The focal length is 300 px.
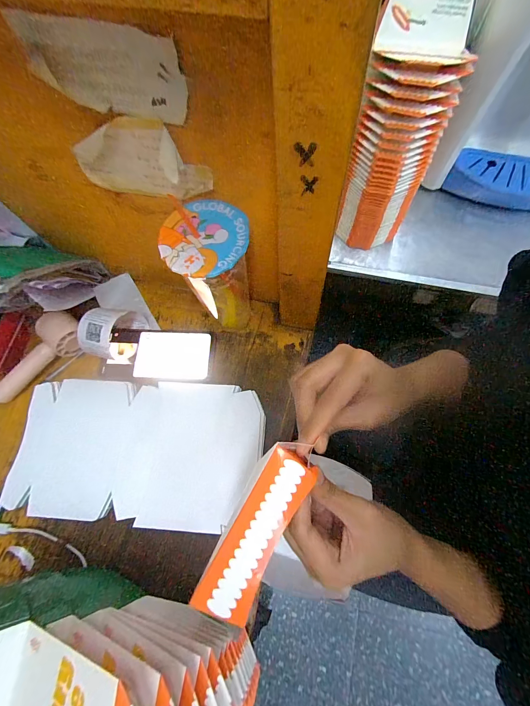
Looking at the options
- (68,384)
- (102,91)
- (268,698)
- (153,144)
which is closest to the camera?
(102,91)

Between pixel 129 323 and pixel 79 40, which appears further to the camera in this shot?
pixel 129 323

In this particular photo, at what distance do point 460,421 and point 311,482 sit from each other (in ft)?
0.91

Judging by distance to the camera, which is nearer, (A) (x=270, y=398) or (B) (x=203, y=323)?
(A) (x=270, y=398)

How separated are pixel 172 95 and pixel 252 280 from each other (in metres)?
0.26

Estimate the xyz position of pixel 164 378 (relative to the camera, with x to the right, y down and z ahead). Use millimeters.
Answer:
(-143, 39, 429)

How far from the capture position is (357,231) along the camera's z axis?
487 millimetres

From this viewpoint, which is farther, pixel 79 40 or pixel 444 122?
pixel 444 122

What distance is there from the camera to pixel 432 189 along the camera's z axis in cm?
55.3

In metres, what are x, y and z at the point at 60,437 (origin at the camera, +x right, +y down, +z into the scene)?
(-0.276, 0.116, 0.402)

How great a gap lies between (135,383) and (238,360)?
150 mm

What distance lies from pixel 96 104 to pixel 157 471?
380mm

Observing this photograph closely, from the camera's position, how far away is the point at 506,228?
513mm

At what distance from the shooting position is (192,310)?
0.48 metres

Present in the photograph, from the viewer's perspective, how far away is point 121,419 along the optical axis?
41.0 cm

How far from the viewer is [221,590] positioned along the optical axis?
0.574ft

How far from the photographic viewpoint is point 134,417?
0.41 m

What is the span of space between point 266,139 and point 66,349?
0.38m

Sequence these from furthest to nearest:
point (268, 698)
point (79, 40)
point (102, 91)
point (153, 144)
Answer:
point (268, 698), point (153, 144), point (102, 91), point (79, 40)

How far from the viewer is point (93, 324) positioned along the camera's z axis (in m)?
0.42

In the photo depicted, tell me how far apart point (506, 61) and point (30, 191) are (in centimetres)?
60.8

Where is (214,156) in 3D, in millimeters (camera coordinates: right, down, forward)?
(-45, -172, 276)

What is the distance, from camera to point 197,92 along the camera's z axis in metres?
0.23
